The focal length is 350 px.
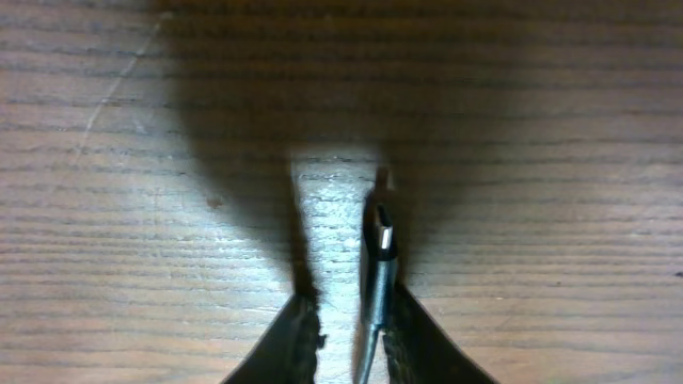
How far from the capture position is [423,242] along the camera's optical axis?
82 mm

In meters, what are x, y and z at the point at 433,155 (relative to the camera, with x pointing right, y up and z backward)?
(0.019, 0.007, -0.067)

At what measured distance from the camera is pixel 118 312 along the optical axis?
93 millimetres

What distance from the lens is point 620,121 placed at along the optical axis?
63 mm

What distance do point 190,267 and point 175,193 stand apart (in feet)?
0.07

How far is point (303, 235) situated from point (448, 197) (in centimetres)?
3.3

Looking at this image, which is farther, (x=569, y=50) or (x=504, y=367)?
(x=504, y=367)

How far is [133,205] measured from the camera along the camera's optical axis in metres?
0.07

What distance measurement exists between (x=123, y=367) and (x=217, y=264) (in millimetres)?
64

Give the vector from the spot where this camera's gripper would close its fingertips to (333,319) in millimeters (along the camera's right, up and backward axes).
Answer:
(-1, -3, -5)

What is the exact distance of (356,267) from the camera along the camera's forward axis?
86 millimetres

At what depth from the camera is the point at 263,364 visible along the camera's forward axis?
0.207ft

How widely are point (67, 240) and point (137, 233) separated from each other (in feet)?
0.05

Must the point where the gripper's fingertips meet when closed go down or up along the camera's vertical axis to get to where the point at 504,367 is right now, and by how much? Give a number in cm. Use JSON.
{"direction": "down", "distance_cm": 2.9}

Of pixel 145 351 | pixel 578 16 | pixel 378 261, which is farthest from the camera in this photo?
pixel 145 351

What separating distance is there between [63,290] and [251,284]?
0.05 meters

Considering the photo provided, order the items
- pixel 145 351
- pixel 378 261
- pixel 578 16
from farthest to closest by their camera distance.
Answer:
pixel 145 351, pixel 378 261, pixel 578 16

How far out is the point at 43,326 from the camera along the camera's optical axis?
0.311 ft

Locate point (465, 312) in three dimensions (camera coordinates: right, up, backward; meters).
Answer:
(0.037, -0.035, -0.100)

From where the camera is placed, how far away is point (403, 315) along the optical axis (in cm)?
7.3

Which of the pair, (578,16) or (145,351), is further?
(145,351)

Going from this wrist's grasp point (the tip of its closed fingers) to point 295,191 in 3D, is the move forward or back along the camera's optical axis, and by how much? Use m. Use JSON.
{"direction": "back", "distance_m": 0.024}

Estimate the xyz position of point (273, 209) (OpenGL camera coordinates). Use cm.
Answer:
(-1.4, -0.4, -7.4)

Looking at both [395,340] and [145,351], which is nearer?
[395,340]

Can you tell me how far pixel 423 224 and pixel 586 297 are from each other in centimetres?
6.1

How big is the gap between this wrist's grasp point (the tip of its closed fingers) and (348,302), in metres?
0.005

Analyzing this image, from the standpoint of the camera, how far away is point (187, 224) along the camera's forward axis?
2.94 inches
